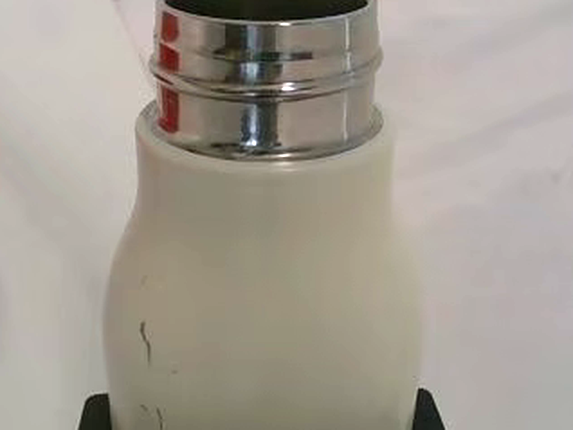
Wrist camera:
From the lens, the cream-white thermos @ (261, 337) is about 5 inches away.
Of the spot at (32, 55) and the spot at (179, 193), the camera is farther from the spot at (32, 55).
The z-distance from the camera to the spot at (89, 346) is 12 inches.
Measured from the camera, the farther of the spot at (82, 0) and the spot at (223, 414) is the spot at (82, 0).
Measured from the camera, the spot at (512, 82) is 16 inches away.
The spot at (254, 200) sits 4 inches from the camera.
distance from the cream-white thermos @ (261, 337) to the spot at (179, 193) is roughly 1 inch
